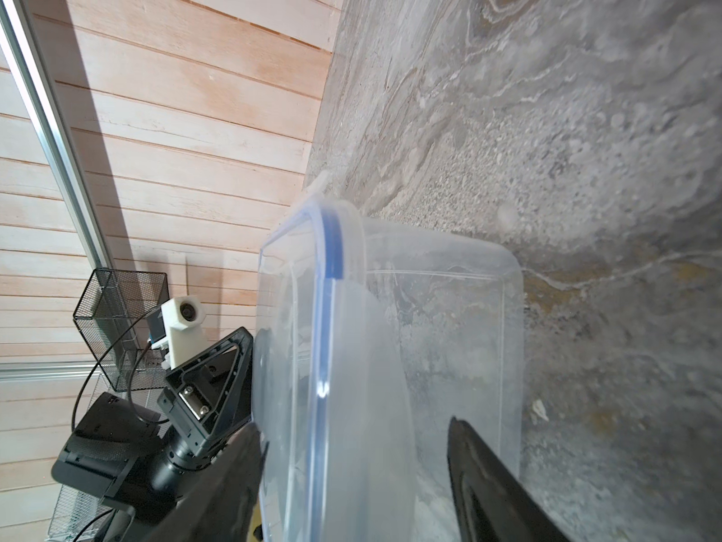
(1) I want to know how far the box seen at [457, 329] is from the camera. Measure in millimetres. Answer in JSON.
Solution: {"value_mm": 161}
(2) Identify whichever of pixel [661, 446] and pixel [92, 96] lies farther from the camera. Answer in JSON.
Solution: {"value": "pixel [92, 96]"}
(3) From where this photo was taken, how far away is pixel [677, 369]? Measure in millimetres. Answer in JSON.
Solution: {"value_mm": 81}
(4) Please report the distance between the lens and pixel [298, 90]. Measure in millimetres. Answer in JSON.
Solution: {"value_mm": 492}
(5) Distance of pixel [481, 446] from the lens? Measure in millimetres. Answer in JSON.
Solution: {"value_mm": 78}
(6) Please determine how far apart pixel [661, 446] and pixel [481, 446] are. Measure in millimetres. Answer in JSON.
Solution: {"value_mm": 51}
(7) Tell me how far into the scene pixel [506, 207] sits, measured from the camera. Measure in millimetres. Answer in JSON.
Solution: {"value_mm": 135}
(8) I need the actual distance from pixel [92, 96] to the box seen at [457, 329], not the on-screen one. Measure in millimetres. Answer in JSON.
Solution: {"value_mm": 612}
